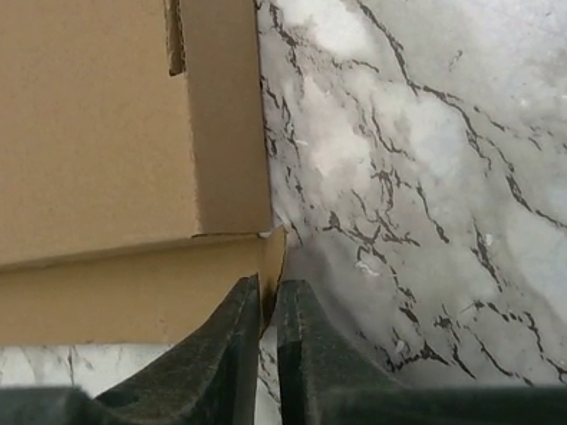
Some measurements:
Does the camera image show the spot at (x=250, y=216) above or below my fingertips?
Above.
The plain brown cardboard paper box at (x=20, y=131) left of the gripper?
Yes.
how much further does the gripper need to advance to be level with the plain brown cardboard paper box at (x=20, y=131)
1.9 inches.
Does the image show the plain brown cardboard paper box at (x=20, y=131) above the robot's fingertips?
Yes.
